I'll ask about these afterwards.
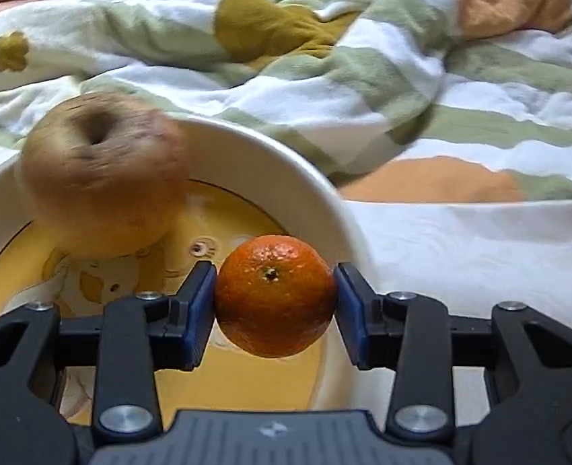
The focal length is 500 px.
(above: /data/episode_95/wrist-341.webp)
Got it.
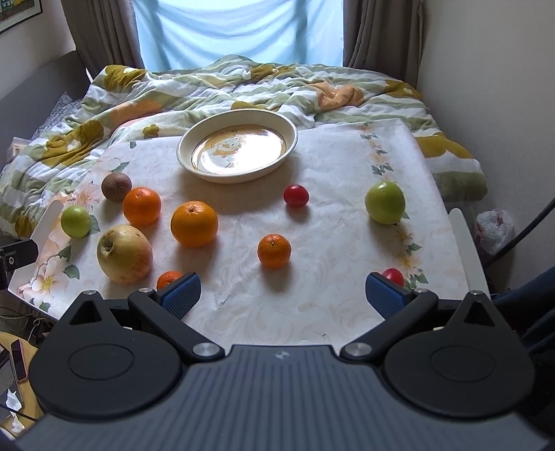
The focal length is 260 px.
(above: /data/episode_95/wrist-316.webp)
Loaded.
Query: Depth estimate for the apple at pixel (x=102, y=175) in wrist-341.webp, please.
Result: approximately 17.1 cm
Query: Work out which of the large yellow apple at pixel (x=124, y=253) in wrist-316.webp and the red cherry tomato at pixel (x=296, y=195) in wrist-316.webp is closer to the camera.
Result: the large yellow apple
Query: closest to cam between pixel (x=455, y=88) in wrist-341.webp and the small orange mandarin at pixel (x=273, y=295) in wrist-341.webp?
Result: the small orange mandarin at pixel (x=273, y=295) in wrist-341.webp
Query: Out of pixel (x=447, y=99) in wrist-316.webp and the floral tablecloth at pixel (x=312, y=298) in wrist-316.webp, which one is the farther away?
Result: pixel (x=447, y=99) in wrist-316.webp
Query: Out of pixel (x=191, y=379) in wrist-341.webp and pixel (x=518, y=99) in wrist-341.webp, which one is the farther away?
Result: pixel (x=518, y=99) in wrist-341.webp
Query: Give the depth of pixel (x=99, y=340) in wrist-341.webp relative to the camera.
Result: approximately 9.1 cm
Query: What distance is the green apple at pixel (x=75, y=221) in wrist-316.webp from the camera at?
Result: approximately 29.5 cm
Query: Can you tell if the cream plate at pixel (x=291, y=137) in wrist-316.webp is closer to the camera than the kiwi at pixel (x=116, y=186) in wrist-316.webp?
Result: no
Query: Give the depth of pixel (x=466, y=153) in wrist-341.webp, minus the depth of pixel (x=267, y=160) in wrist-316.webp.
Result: 6.9 cm
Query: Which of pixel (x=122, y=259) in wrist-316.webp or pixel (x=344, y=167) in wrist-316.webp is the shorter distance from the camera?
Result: pixel (x=122, y=259) in wrist-316.webp
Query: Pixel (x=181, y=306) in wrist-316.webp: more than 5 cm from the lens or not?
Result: yes
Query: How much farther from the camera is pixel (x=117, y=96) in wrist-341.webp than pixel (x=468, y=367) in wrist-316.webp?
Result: 15.4 cm
